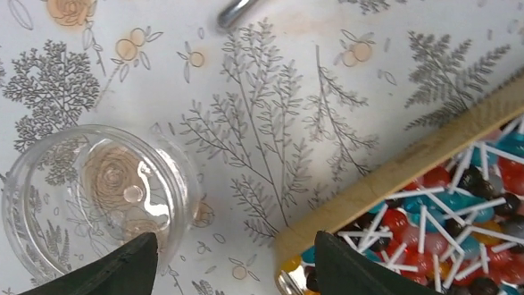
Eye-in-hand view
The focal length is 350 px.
> Fingertips to the shiny metal scoop @ (239, 8), what's the distance?
Options: 12.6 cm | 8.4 cm
12.6 cm
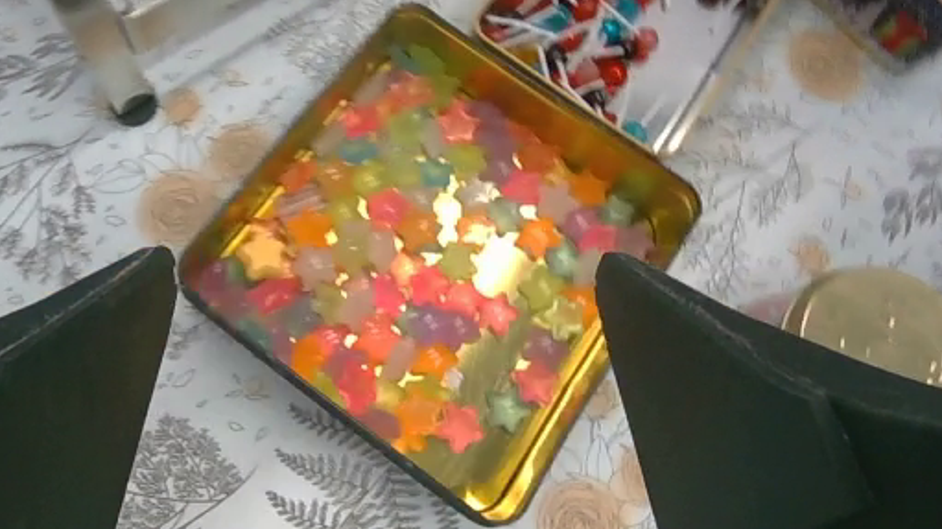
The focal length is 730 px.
> Fingertips to the lid @ (874, 316), what's the distance?
Options: 129.9 cm | 75.0 cm | 25.0 cm | 43.3 cm
25.0 cm
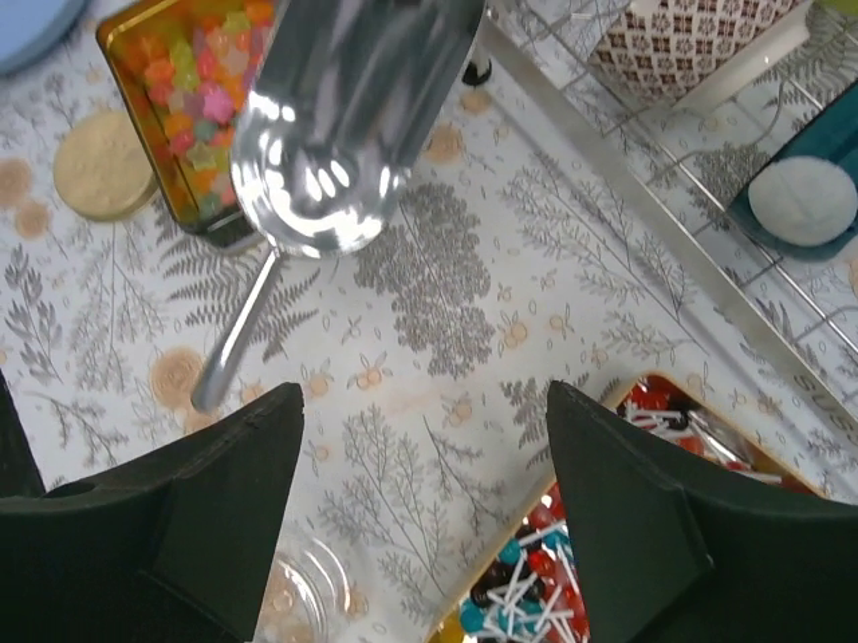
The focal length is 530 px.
> Fingertips to the gold tin @ (767, 462), what's the distance?
Options: 13.8 cm | 32.7 cm | 21.2 cm
21.2 cm
